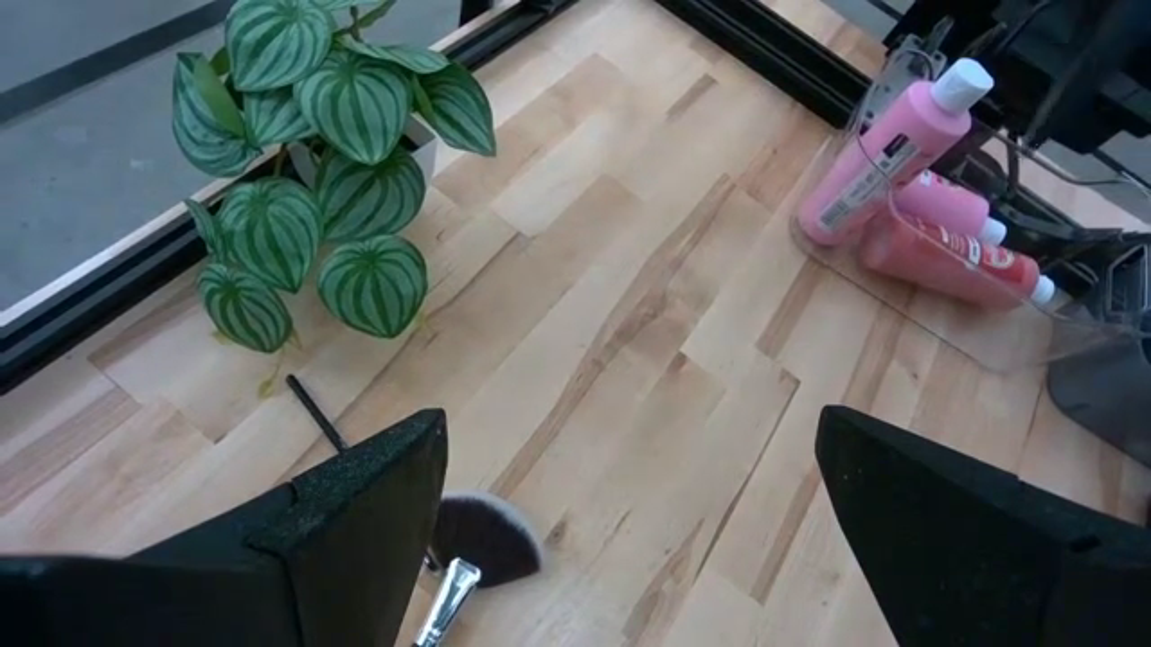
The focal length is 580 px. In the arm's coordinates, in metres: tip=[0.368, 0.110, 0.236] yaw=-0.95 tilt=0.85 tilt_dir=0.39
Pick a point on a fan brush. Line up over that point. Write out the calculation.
Fan brush: pixel (472, 543)
Where the gripper would land: (493, 560)
Offset right in the picture ~ -0.012 m
Offset up in the picture ~ 0.009 m
Picture right, in the arm's axes = (cos(yaw), sin(yaw)) = (cos(-0.95), sin(-0.95)) = (0.582, -0.813)
Picture up, in the arm's axes = (-sin(yaw), cos(yaw)) = (0.813, 0.582)
Move = offset right * picture right + offset up * picture up = -0.012 * (0.582, -0.813) + 0.009 * (0.813, 0.582) = (0.000, 0.015) m
New position = tip + move = (0.368, 0.110) + (0.000, 0.015) = (0.368, 0.125) m
Length of the move = sqrt(0.000**2 + 0.015**2) = 0.015 m
Lined up before moving (within 0.02 m)? 0.015 < 0.02, so yes
